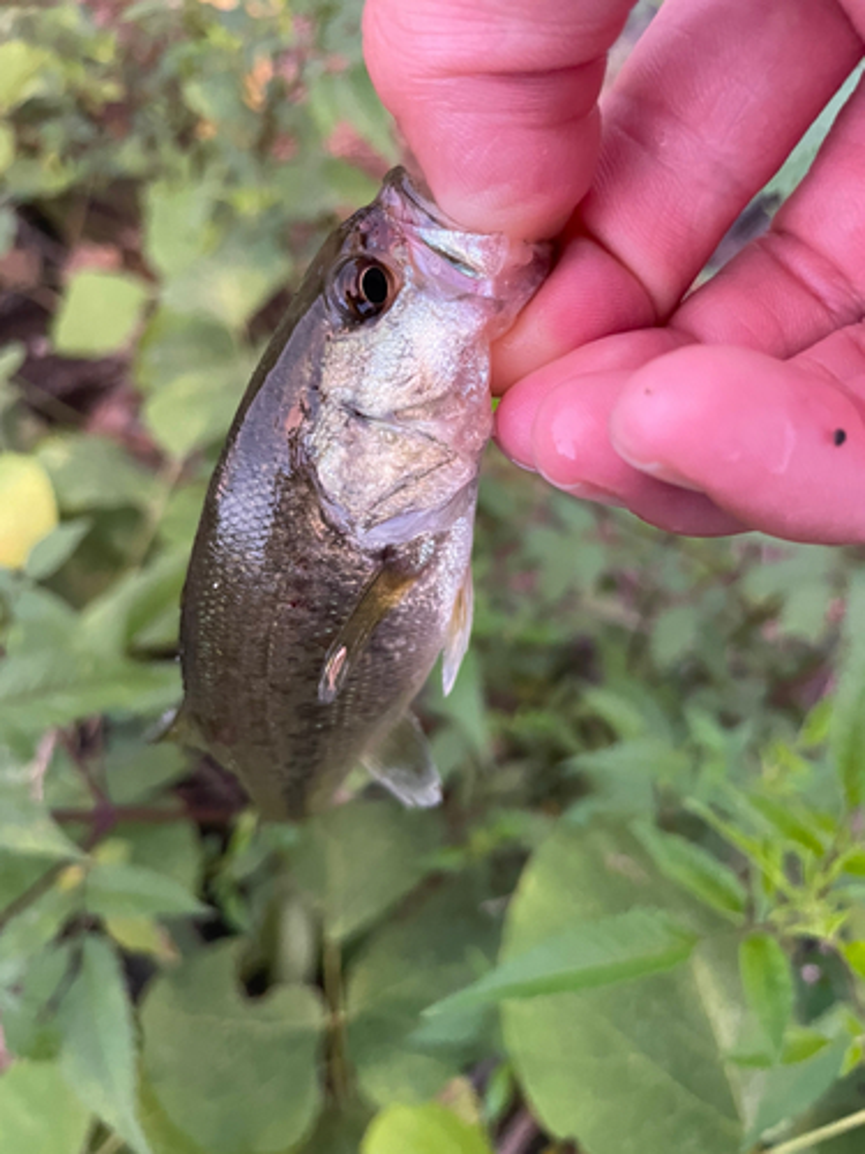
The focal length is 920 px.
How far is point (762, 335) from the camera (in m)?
0.207
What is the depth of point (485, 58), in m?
0.168
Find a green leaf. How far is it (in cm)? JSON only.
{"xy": [584, 958], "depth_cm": 17.0}
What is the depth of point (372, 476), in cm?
20.0
